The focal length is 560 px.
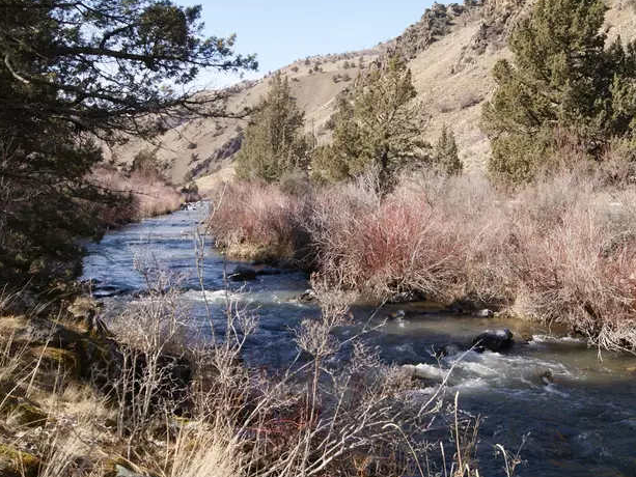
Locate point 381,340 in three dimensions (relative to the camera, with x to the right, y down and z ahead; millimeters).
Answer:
(1287, 2078, 11524)

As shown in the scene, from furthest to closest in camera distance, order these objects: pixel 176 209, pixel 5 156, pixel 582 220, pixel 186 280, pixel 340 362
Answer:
pixel 176 209 > pixel 582 220 > pixel 340 362 > pixel 5 156 > pixel 186 280

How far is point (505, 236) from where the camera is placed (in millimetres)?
14764

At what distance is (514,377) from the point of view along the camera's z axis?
9.60 metres

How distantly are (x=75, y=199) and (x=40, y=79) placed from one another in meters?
2.25

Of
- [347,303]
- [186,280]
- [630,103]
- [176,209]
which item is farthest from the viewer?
[176,209]

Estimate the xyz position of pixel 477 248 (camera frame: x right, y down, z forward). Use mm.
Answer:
(4210, 251, 14854)

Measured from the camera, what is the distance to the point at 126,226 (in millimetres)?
30727

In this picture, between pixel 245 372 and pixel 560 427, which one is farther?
pixel 560 427

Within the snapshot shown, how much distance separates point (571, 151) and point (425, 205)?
580 cm

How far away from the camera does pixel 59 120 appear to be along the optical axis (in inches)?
324

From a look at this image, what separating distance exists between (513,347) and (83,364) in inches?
326

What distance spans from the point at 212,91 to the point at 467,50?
5990cm

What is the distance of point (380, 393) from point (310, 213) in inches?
572

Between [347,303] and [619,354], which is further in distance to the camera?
[619,354]

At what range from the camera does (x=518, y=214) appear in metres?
15.7

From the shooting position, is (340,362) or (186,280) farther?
(340,362)

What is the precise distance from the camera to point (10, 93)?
7.38m

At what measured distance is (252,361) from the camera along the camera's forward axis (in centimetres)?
947

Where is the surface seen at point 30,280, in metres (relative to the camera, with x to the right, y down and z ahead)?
(-3.73, 0.54, 7.19)

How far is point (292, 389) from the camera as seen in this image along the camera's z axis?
6.20m

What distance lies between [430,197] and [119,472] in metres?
15.0

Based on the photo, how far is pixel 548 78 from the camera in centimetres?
1952
